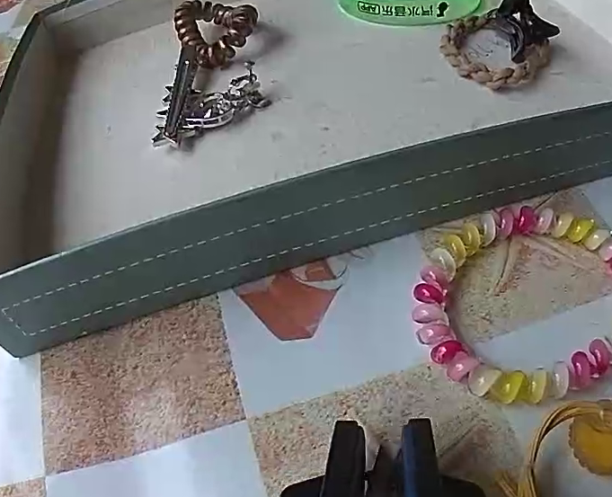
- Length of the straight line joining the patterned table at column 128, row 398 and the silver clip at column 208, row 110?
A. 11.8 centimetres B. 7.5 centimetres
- A
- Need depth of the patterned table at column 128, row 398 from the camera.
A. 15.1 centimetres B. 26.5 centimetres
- A
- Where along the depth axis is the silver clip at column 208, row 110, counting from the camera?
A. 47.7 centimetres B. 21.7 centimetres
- B
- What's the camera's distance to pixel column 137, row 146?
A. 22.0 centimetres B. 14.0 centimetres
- A
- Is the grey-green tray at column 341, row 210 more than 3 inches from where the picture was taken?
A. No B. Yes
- B
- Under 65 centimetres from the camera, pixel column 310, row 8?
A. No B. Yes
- B
